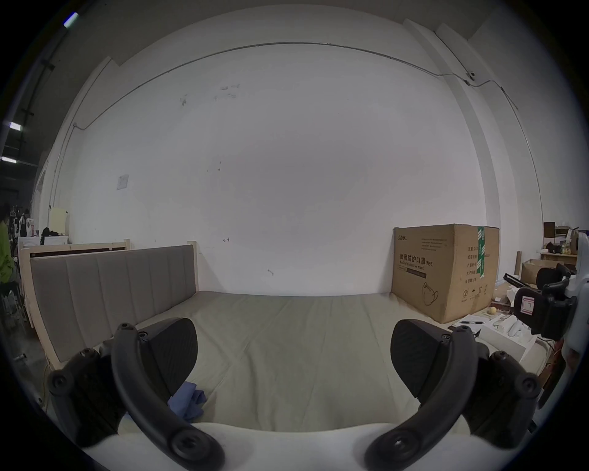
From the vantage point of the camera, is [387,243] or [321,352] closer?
[321,352]

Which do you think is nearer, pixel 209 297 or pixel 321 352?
pixel 321 352

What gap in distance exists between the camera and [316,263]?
3.974ft

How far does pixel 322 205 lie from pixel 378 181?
490 mm

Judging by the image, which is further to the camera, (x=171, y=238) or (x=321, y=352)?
(x=171, y=238)

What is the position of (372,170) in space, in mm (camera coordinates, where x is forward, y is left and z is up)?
(1204, -602, 510)

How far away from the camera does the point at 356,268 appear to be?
1210mm

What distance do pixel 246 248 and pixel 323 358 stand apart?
0.906 meters

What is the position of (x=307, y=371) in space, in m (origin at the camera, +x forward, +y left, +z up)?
(0.437, -0.039, -0.421)

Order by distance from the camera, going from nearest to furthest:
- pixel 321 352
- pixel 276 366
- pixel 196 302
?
pixel 276 366 → pixel 321 352 → pixel 196 302

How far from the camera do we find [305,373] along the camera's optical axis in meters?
0.428

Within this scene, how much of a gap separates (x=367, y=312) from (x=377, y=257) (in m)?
0.493

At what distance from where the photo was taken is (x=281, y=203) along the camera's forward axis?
1211 millimetres

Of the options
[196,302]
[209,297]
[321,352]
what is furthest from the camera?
[209,297]

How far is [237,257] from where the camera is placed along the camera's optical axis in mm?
1216

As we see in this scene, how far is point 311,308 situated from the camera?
3.120ft

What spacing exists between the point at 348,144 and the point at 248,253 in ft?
3.713

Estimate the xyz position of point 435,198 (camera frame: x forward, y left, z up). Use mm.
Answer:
(1202, -1248, 333)

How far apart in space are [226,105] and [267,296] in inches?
65.66

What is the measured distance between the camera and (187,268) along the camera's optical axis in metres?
1.065

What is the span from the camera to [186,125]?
1212 mm

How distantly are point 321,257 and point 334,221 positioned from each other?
27.0 cm

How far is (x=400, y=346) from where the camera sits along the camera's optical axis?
0.068 m
